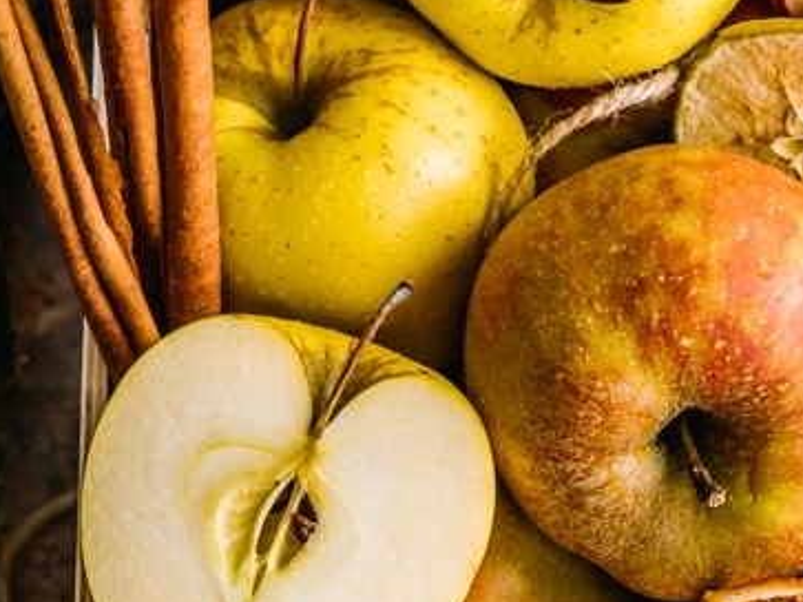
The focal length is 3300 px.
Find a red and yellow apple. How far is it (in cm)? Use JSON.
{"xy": [682, 366], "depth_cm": 54.4}
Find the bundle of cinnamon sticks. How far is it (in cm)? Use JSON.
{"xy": [142, 111], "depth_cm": 56.5}
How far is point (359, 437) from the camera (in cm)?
53.8
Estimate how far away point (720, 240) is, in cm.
54.5
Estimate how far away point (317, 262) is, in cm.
56.6
